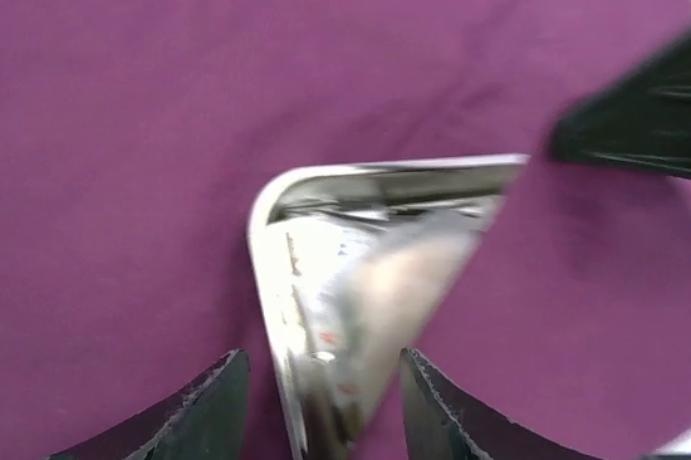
the fabric at [125, 106] left-right relation to gripper:
Left
the fabric at [125, 106] depth (from camera):
22 cm
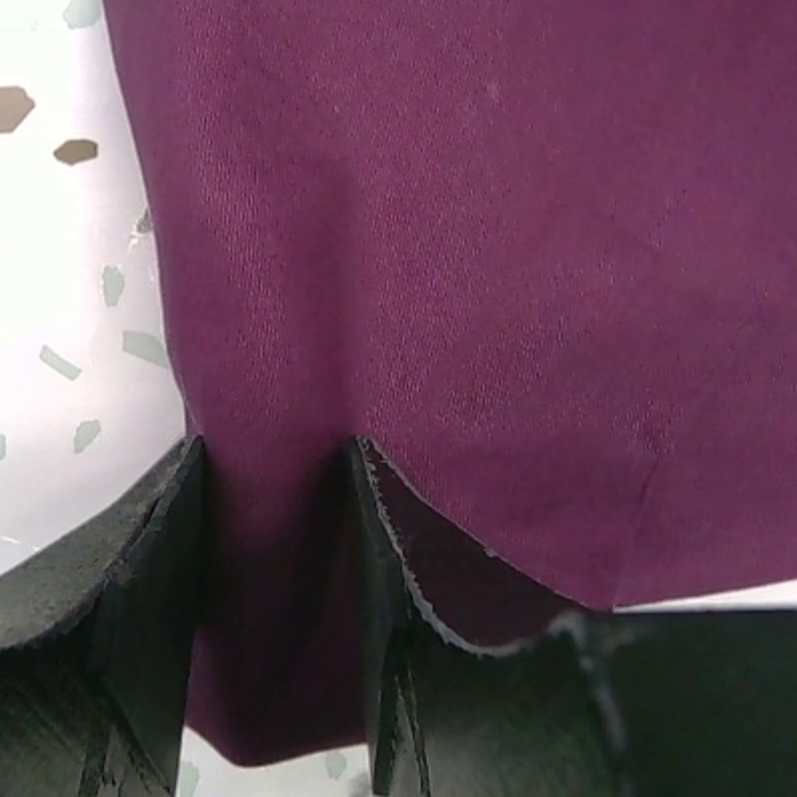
the fabric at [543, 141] left-right relation to gripper:
Right
the fabric depth (from camera):
17 cm
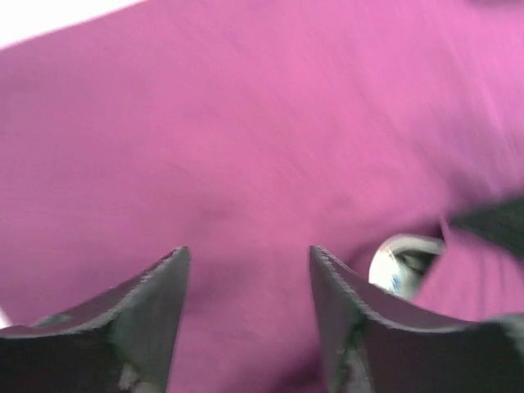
the fabric at [246, 131] depth (from camera):
23 cm
